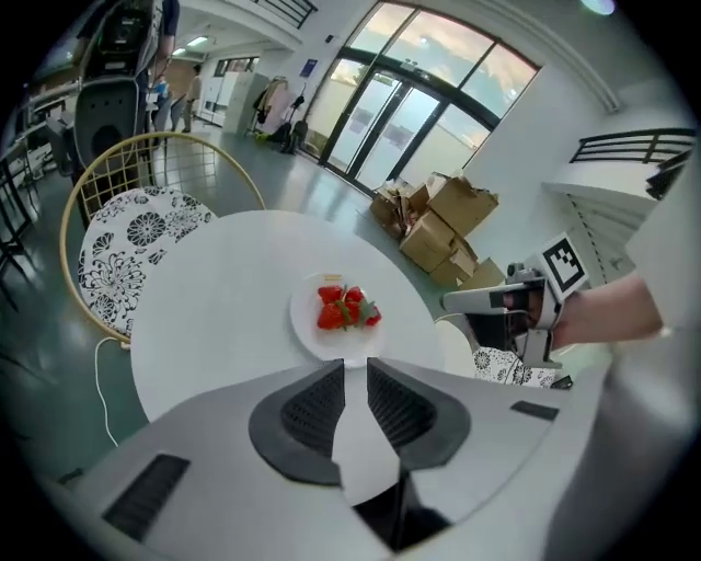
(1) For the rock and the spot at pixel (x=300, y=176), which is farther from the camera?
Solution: I can't find the rock in this picture.
